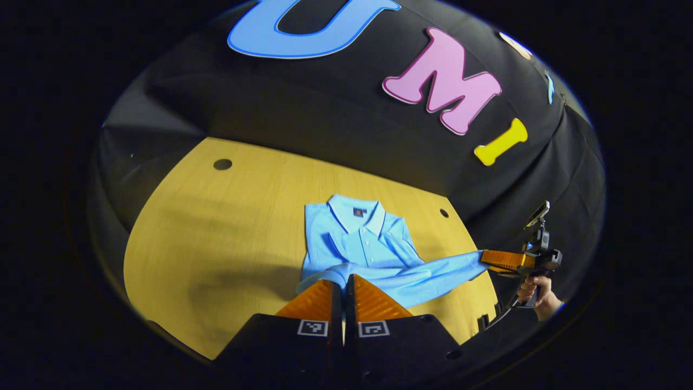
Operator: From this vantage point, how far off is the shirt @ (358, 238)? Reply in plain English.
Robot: The estimated depth of the shirt @ (358, 238) from the camera is 39.7 centimetres.
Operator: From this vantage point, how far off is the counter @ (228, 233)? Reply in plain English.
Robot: From the lens, the counter @ (228, 233) is about 27.6 centimetres away.
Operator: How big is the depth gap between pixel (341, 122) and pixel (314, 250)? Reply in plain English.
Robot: Depth-wise, pixel (341, 122) exceeds pixel (314, 250) by 7.0 centimetres.
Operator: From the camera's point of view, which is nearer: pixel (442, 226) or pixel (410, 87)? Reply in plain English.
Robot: When pixel (442, 226) and pixel (410, 87) are compared by distance to the camera, the closer is pixel (410, 87).
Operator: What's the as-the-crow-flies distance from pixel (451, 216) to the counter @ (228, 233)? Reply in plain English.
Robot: The distance separating pixel (451, 216) and the counter @ (228, 233) is roughly 82.2 centimetres.
